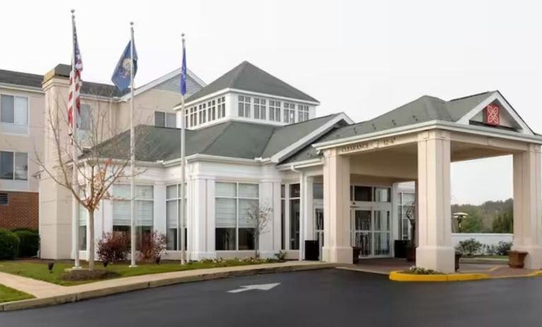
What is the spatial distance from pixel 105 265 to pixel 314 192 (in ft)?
30.6

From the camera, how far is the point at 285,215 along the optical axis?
1101 inches

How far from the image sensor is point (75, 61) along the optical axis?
22.2 metres

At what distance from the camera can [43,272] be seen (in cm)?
2144

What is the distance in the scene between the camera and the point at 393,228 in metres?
30.2

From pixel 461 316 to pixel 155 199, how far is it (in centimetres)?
1881

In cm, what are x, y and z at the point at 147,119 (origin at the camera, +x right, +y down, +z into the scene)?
(-737, -259, 3850)

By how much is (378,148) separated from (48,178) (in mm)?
17599

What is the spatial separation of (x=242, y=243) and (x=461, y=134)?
10856 mm

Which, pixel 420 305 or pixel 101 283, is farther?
pixel 101 283

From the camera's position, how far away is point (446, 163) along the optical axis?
20.4 m

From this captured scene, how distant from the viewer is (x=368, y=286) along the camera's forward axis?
17016 mm

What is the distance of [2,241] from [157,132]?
29.5 ft

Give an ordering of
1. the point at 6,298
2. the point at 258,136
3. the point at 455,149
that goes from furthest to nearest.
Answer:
the point at 258,136
the point at 455,149
the point at 6,298

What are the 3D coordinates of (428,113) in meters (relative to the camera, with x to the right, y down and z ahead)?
(5.26, -1.66, 21.56)

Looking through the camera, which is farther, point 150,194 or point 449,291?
point 150,194

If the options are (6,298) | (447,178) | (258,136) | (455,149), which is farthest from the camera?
(258,136)

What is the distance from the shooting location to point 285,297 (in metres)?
15.2

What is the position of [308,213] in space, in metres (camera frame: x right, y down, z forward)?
(1.56, 2.08, 26.97)

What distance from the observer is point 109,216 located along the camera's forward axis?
89.2 feet

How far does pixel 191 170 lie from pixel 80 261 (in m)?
6.21

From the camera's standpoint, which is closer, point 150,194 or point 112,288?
point 112,288

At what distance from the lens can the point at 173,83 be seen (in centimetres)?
4388
